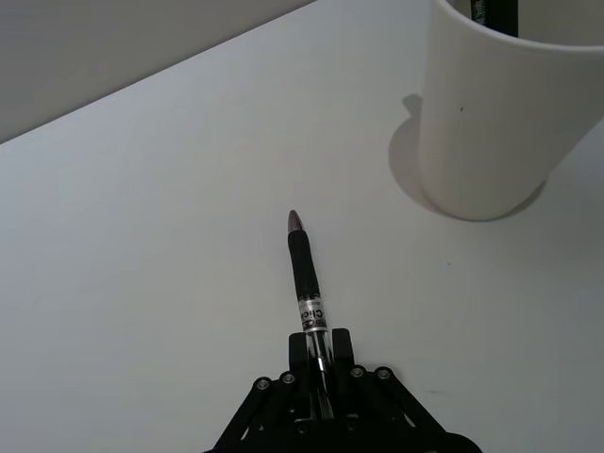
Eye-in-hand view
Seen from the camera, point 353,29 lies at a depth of 31.1 cm.
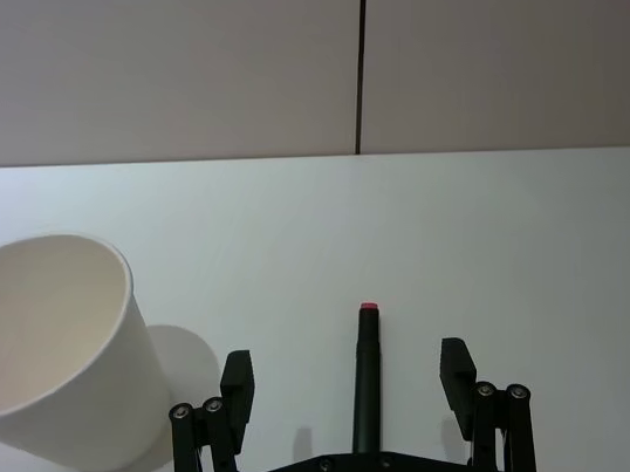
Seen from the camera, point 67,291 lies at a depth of 25.2 cm.
